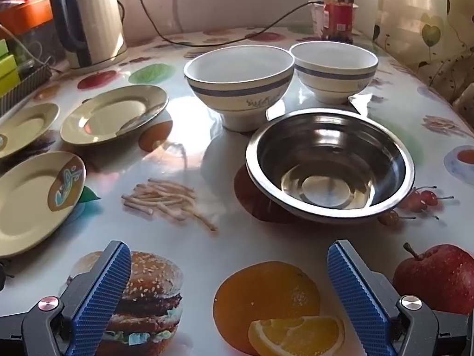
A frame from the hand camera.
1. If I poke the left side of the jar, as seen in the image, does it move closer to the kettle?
no
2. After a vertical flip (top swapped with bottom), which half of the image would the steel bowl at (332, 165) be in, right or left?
right
